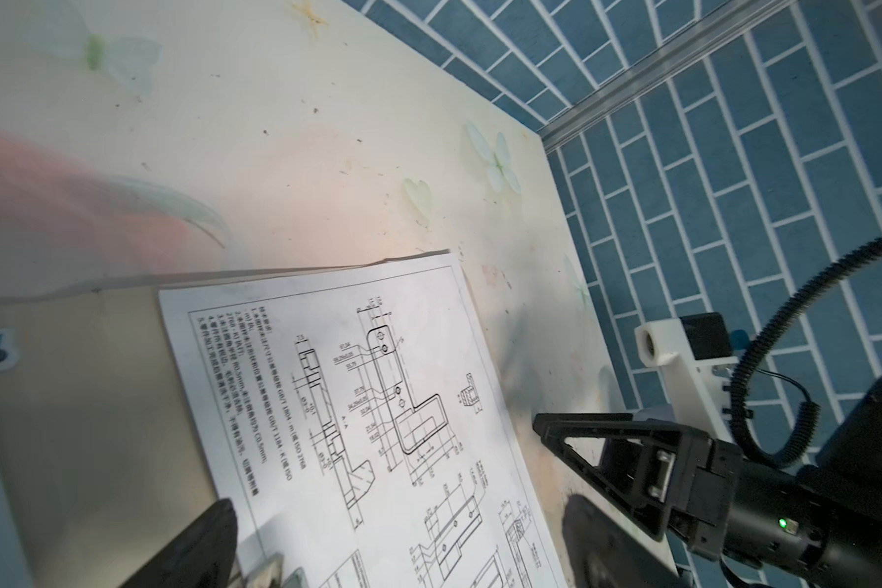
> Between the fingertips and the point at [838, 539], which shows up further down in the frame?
the point at [838, 539]
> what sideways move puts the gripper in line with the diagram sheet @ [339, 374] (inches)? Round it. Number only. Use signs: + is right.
-1
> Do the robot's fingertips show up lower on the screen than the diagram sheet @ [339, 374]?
yes
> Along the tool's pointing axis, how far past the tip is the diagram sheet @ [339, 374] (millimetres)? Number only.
82
